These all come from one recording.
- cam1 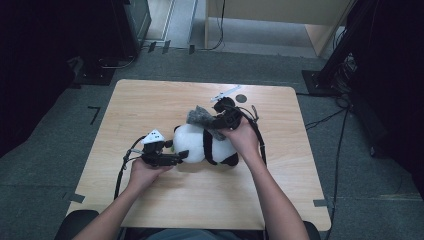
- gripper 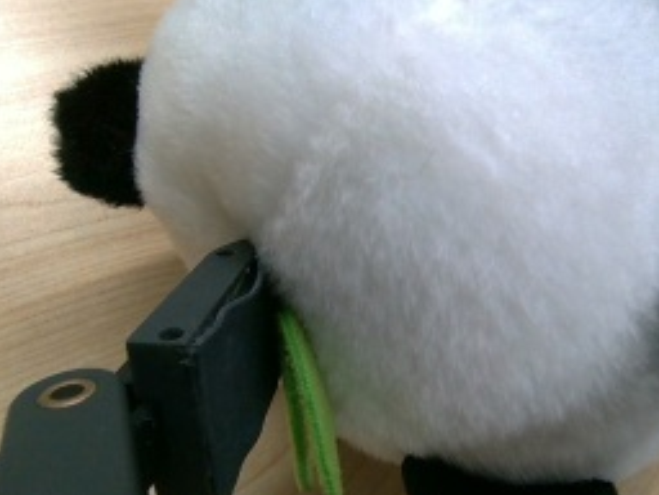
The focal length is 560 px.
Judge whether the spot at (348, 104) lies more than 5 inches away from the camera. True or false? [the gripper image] False.
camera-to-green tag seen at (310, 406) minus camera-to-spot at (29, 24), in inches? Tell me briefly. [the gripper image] Something like -5.7 inches.
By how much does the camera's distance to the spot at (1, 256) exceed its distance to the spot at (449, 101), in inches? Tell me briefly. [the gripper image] Around 2.8 inches deeper.
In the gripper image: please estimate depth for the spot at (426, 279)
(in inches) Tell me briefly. Depth: 3.0 inches.
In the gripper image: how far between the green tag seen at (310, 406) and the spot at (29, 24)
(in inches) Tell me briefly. Straight line: 8.3 inches.
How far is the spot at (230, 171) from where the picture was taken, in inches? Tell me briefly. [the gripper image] 3.7 inches, roughly.
